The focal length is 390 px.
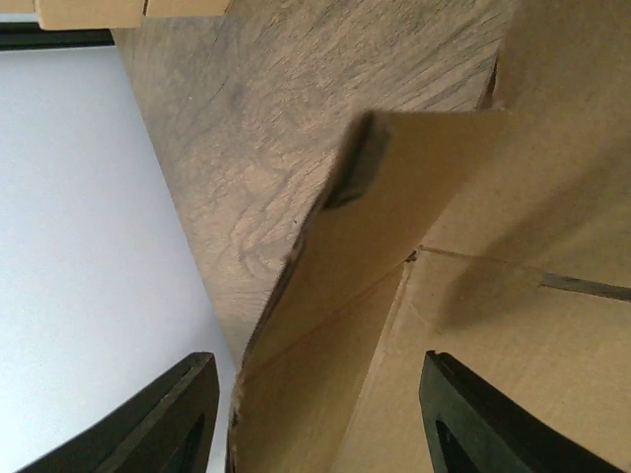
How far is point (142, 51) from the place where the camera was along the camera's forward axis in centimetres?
50.4

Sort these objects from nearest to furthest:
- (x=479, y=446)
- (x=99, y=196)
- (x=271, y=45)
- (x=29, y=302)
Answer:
(x=479, y=446) < (x=271, y=45) < (x=29, y=302) < (x=99, y=196)

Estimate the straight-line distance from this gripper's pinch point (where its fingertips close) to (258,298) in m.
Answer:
0.350

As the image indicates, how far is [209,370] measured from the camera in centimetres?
8.6

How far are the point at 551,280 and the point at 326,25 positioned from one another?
0.566 feet

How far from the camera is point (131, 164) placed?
65.4cm

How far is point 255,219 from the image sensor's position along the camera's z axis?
0.376 m

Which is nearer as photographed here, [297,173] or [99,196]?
[297,173]

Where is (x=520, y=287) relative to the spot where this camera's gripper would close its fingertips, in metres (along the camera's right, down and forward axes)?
(0.078, -0.015, 0.052)

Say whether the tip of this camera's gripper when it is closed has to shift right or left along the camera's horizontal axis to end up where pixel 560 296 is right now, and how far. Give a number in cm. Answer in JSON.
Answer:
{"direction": "right", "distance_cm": 8.8}

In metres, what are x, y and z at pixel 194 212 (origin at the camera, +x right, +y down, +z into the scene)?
(-0.166, -0.034, 0.538)

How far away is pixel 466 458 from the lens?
7.7cm

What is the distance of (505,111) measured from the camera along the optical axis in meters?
0.142

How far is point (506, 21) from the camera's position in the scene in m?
0.138

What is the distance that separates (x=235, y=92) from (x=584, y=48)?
26.5 centimetres

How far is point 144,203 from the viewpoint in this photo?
654 mm

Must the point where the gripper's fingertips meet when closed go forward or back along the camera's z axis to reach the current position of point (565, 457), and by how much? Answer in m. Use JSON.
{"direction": "back", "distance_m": 0.043}

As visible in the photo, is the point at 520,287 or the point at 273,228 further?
the point at 273,228

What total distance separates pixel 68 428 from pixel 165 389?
2.112 ft

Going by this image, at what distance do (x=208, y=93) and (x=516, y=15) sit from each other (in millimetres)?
303

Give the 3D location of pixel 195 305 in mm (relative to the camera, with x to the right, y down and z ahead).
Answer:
(-206, 121, 670)

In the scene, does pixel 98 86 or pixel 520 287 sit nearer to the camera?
pixel 520 287

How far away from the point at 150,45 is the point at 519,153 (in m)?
0.480

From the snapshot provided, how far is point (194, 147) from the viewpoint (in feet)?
1.497

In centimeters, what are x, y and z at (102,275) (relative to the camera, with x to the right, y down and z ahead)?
(-33.7, 6.2, 60.9)

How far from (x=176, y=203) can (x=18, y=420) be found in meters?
0.375

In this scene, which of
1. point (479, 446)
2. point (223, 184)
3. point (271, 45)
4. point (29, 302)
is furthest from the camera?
point (29, 302)
